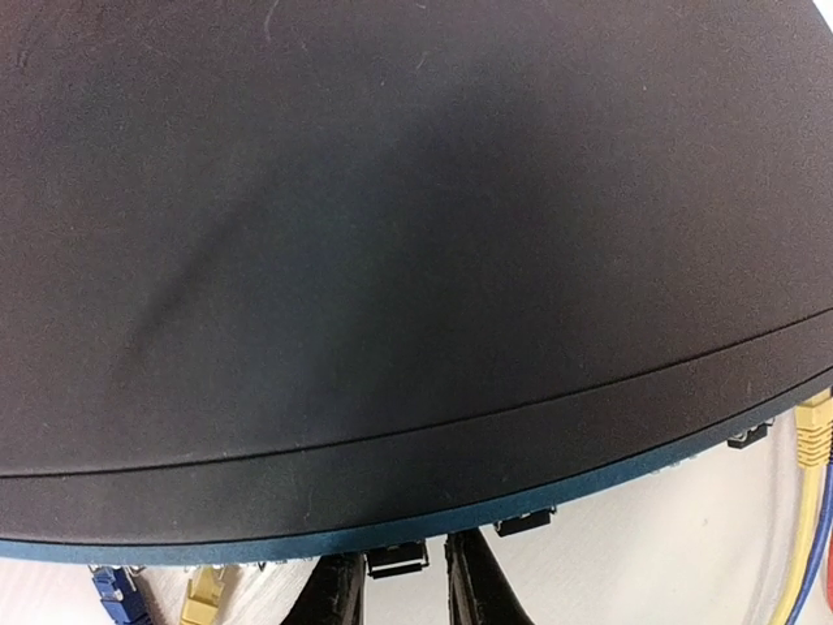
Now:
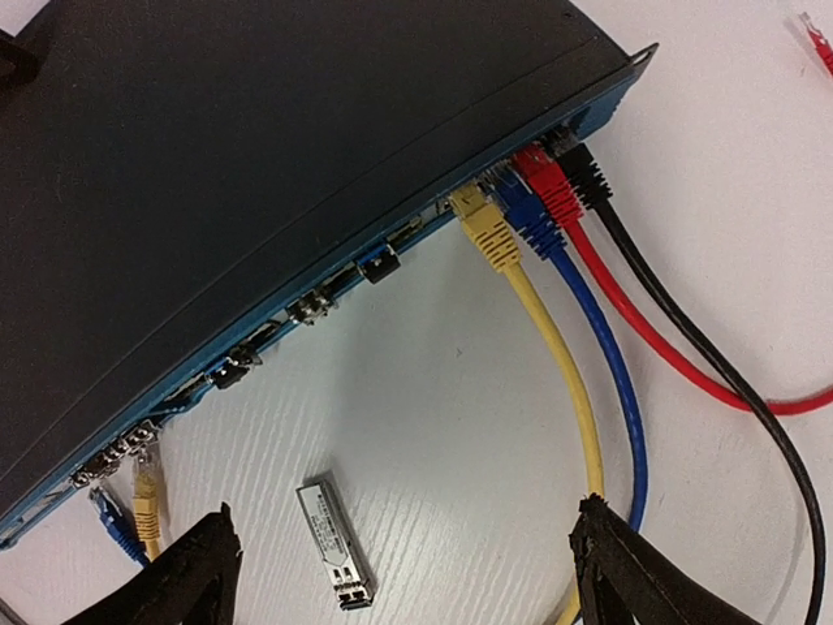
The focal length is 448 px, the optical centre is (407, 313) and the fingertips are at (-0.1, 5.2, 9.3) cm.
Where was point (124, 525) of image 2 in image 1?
[137, 609]
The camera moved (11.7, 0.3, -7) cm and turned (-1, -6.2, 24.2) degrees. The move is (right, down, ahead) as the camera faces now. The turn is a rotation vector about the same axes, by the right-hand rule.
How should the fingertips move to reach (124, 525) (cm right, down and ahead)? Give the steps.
Same point in image 1: (137, 609)
Lens distortion: too large to triangulate
Depth by eye ≈ 17.8 cm
Right of the camera ≈ -14.3 cm
Down from the camera ≈ 10.7 cm
From the fingertips = (right, down, depth) - fingertips = (-14.3, 10.7, 17.8) - (-0.1, 5.2, 9.3) = (-14.2, 5.5, 8.5) cm
Is that point where the fingertips would close? no
